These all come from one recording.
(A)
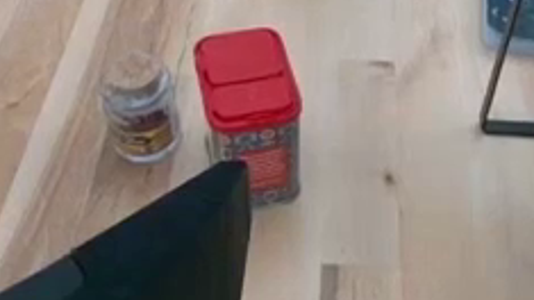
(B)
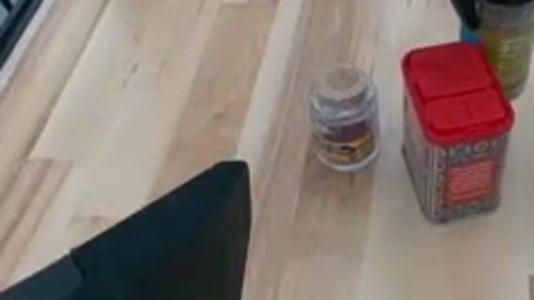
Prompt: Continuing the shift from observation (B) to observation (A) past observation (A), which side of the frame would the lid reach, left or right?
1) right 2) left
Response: 2)

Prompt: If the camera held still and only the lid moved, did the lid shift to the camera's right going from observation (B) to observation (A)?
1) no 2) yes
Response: 1)

